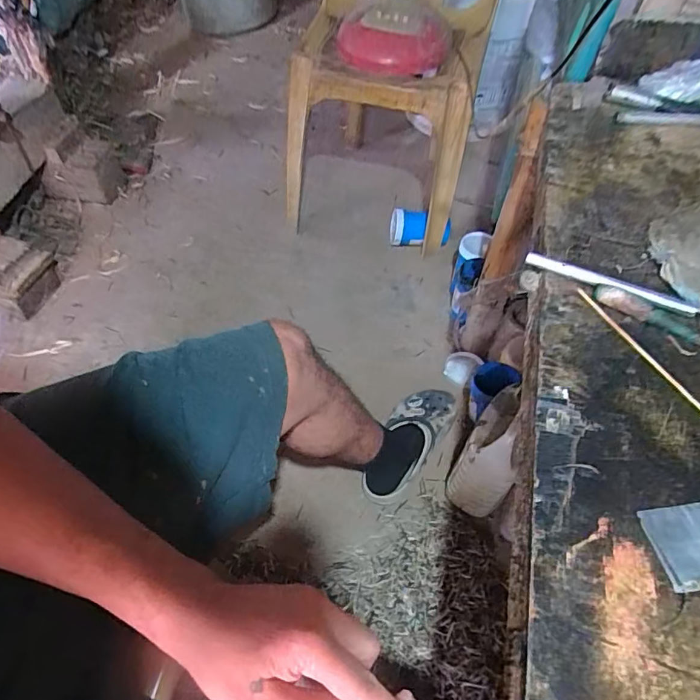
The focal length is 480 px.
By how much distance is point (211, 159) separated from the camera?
1569mm

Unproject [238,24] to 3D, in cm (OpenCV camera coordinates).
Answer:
(-43.3, -121.2, 197.1)

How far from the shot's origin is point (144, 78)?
1.815 m

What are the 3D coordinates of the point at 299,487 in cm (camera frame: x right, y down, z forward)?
(-10.2, 27.5, 91.1)

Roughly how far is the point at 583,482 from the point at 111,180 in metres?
1.497

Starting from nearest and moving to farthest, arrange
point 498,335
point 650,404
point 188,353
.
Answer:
point 650,404, point 188,353, point 498,335

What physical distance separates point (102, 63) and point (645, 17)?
1861 mm

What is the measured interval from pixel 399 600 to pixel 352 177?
122.5 centimetres

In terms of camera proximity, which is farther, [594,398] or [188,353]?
[188,353]

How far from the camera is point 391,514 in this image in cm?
87.9

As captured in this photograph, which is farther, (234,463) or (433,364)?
(433,364)

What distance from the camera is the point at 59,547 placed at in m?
0.271

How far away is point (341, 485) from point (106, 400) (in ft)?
1.839

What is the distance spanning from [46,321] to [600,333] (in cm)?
115.8

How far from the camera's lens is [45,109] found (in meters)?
1.313

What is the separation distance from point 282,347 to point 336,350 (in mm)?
589

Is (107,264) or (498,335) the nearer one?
(498,335)

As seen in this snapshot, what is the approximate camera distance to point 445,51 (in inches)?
42.10

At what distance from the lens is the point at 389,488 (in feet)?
2.845

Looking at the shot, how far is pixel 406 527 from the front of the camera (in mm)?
863

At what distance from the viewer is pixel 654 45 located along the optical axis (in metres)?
0.716

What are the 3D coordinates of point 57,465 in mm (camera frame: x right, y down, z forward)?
(-205, 82, 315)

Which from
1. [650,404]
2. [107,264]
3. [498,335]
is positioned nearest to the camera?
[650,404]
